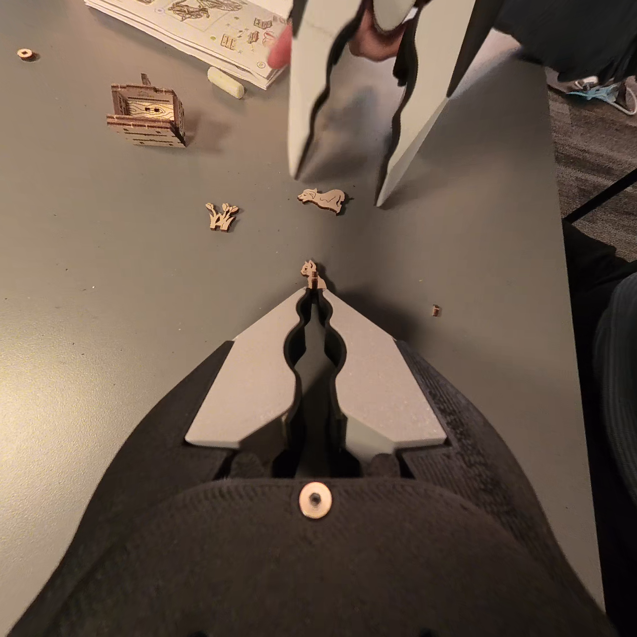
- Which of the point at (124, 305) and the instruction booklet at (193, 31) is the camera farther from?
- the instruction booklet at (193, 31)
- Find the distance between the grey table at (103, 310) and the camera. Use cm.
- It's about 14 cm away.
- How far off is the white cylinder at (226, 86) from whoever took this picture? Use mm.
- 198 mm, roughly.
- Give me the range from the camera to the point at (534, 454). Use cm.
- Around 14 cm.
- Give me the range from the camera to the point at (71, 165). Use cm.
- Estimated at 17 cm.
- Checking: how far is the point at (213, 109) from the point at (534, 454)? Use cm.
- 30 cm or so.
